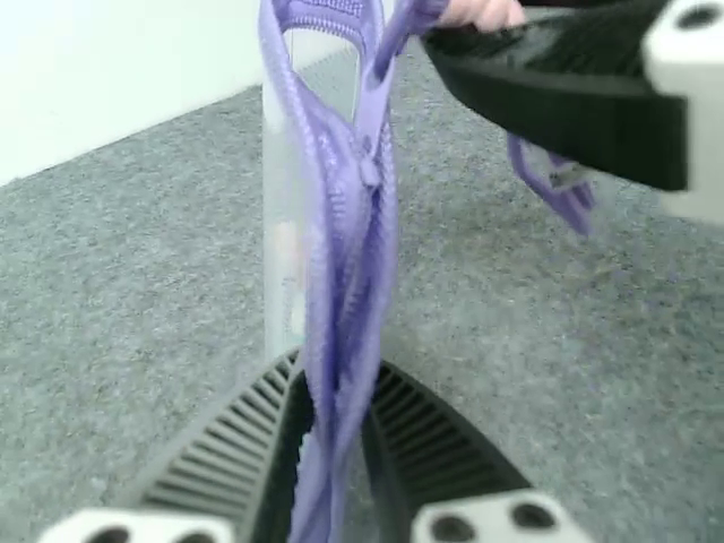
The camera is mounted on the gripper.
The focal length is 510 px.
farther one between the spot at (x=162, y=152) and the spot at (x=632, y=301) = The spot at (x=162, y=152).
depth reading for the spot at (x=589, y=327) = 307 millimeters.
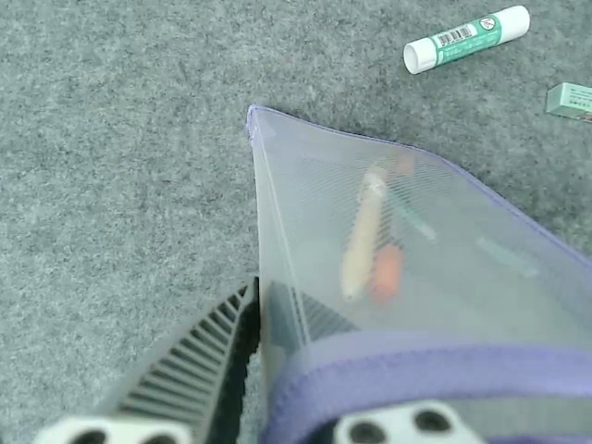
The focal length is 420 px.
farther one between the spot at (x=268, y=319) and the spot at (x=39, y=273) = The spot at (x=39, y=273).
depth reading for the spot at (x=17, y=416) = 247 millimeters.
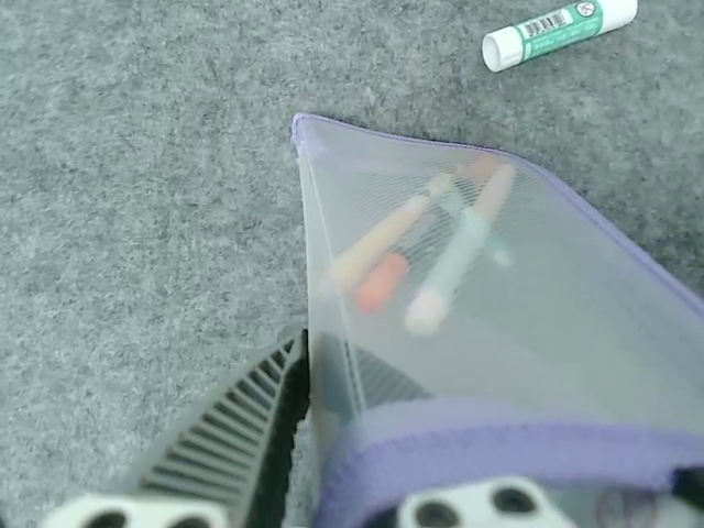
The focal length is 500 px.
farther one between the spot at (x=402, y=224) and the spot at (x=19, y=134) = The spot at (x=19, y=134).
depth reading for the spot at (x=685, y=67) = 281 millimeters.
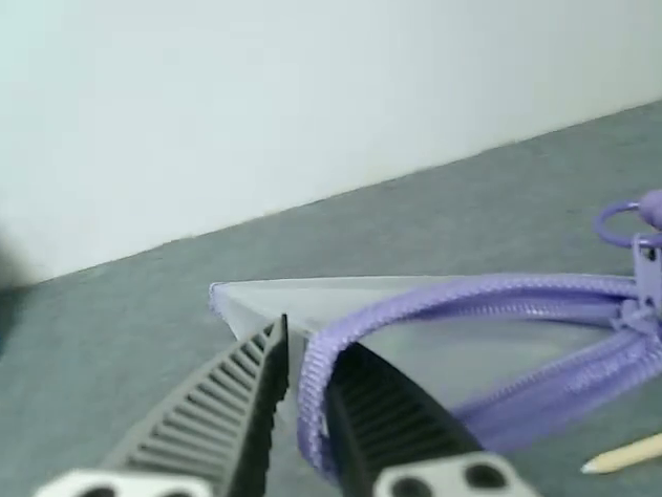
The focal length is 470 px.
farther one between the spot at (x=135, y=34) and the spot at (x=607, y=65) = The spot at (x=607, y=65).
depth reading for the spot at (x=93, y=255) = 542 millimeters.
